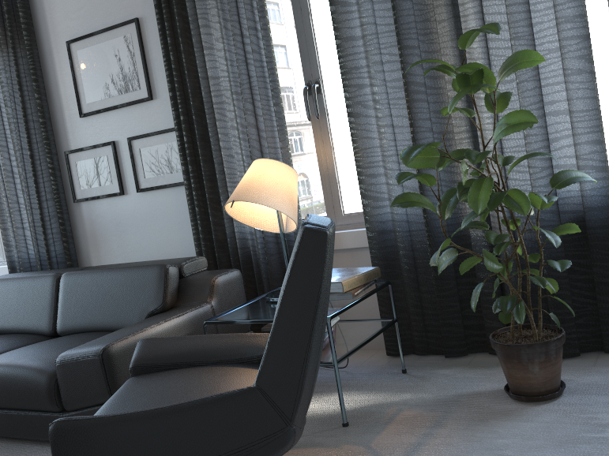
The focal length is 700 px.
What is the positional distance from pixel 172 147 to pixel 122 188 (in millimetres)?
477

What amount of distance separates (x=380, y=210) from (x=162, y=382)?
1.40 metres

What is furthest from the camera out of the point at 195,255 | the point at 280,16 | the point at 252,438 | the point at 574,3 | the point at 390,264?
the point at 195,255

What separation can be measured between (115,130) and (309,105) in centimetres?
131

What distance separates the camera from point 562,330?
255 centimetres

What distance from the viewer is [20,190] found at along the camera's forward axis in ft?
14.8

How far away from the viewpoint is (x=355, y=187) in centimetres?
346

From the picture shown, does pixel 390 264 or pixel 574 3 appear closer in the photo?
pixel 574 3

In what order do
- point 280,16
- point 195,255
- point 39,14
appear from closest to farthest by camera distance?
point 280,16 < point 195,255 < point 39,14

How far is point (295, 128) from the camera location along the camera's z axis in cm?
358

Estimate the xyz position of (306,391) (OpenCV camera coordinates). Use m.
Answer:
(0.01, 0.44, 1.91)

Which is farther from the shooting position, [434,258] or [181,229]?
[181,229]

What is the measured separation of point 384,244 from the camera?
3251 millimetres

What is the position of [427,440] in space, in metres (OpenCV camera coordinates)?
(0.41, 0.70, 2.34)

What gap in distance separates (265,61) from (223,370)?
173 centimetres

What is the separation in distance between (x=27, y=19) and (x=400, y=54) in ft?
8.20

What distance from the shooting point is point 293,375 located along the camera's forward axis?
1866mm

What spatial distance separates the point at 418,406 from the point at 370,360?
2.29 feet

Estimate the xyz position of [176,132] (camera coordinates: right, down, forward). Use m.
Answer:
(-0.70, -0.52, 3.78)

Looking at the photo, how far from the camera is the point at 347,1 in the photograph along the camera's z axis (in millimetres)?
3146

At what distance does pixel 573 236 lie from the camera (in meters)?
2.88

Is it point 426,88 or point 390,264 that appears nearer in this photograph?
point 426,88

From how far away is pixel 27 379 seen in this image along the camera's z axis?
2.80 meters
